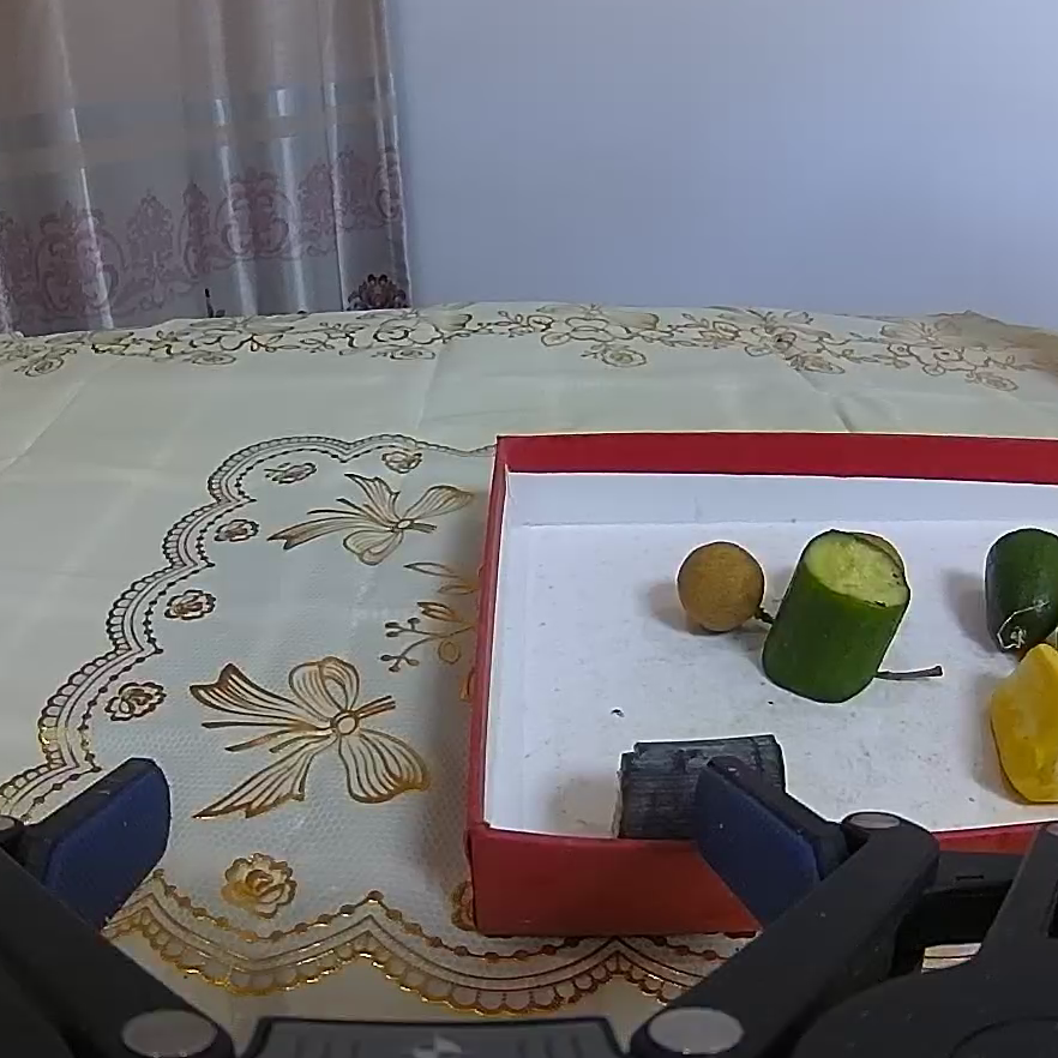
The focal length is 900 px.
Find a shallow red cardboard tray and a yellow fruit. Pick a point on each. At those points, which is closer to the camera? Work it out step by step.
Shallow red cardboard tray: pixel (537, 885), depth ≈ 16.5 cm
Yellow fruit: pixel (717, 582), depth ≈ 24.9 cm
Compare the depths: 16.5 < 24.9
Closer: shallow red cardboard tray
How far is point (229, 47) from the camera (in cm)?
100.5
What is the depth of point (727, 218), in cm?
110.4
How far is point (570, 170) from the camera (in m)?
1.159
